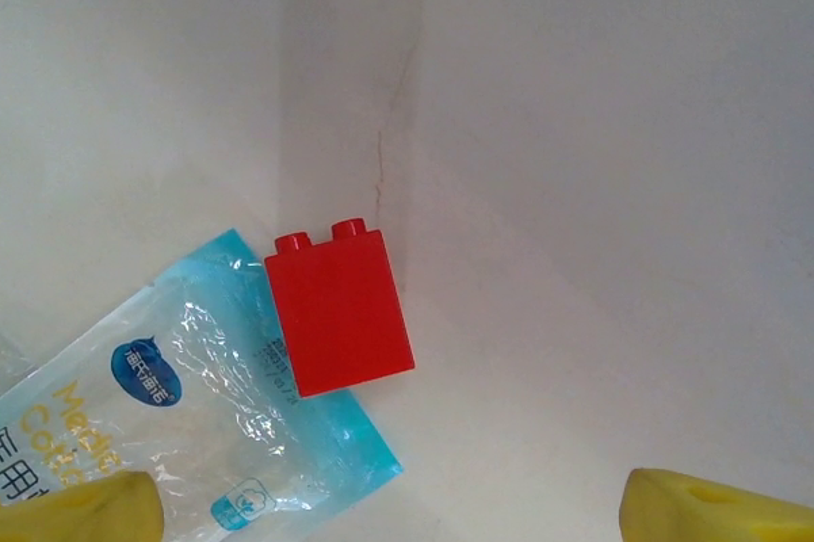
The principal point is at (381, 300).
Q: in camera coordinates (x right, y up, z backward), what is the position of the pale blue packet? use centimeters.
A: (-6.1, -3.3, -16.1)
